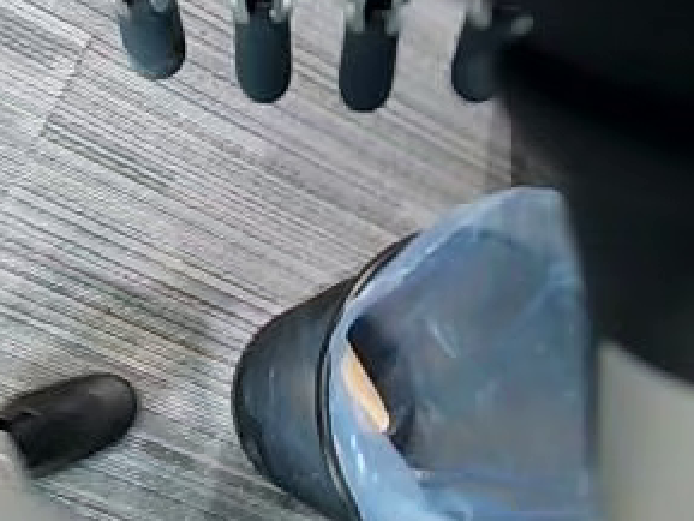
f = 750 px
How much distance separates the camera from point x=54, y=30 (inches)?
roughly 24.0 in
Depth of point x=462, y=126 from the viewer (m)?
roughly 0.723 m
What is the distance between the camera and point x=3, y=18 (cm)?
roughly 59.7 cm
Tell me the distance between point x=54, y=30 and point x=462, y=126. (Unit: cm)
roughly 37.3 cm
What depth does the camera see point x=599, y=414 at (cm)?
roughly 8.8 cm
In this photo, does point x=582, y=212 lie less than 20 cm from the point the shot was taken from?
yes
